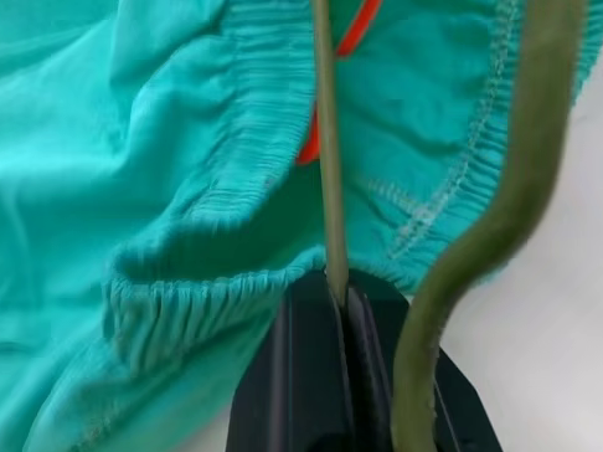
<question>I'm trying to figure out if pixel (372, 200) or pixel (381, 386) is closer to the camera. Which?
(a) pixel (372, 200) (b) pixel (381, 386)</question>
<answer>b</answer>
<question>I'm trying to figure out if pixel (562, 20) or pixel (0, 287) is closer to the camera. Which?
(a) pixel (0, 287) (b) pixel (562, 20)</question>
<answer>b</answer>
<question>What is the distance between the camera and pixel (346, 400)?
(a) 0.103 m (b) 0.061 m (c) 0.036 m (d) 0.021 m</question>
<answer>b</answer>
<question>Say how far pixel (354, 396) is from pixel (346, 400).</question>
<answer>0.009 m</answer>
<question>distance camera pixel (246, 379)
(a) 0.292 m (b) 0.618 m (c) 0.138 m (d) 0.065 m</question>
<answer>d</answer>
